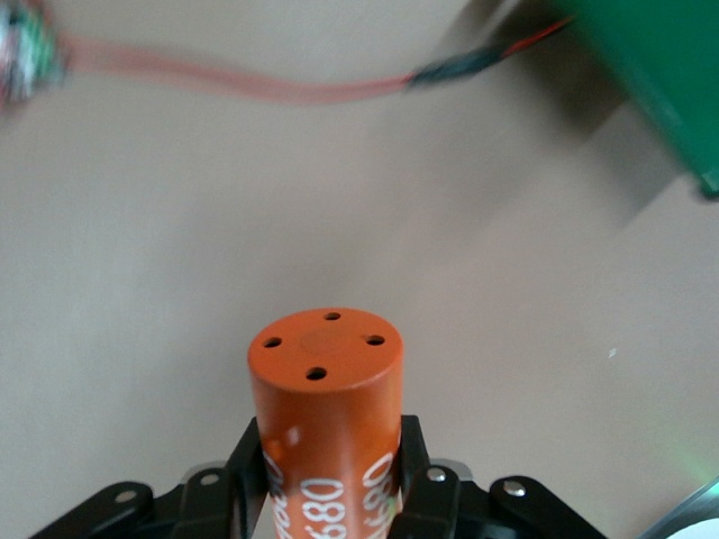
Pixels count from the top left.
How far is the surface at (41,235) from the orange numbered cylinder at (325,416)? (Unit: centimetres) 25.3 centimetres.
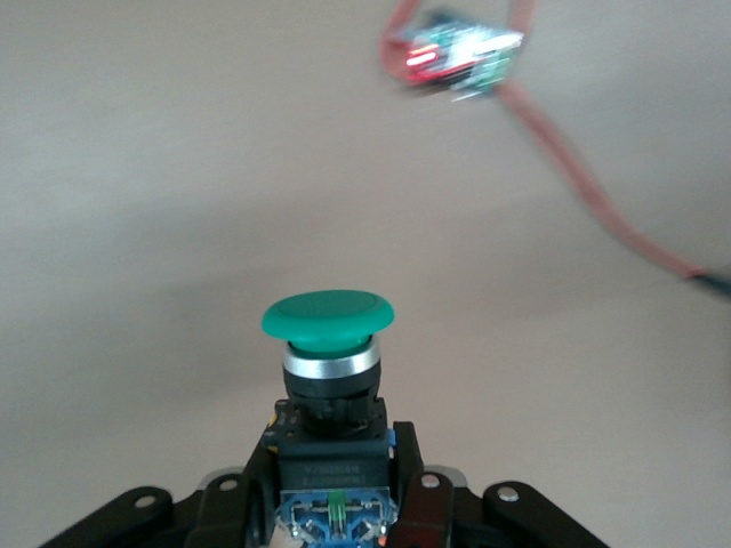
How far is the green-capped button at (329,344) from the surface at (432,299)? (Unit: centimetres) 19.1 centimetres.
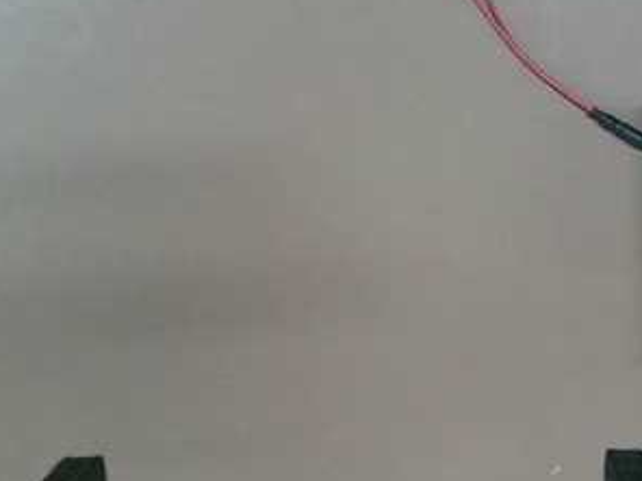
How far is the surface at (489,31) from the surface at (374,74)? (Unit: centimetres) 8.3 centimetres.
